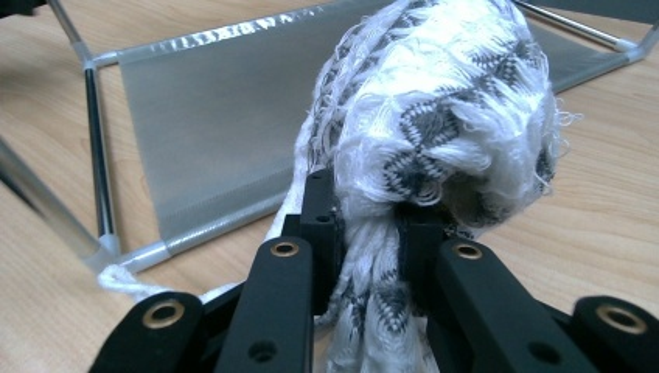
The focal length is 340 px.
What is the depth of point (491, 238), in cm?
19.2
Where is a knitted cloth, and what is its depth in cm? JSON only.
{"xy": [431, 125], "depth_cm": 7.2}
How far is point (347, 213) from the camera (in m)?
0.086
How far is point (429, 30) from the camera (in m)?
0.081
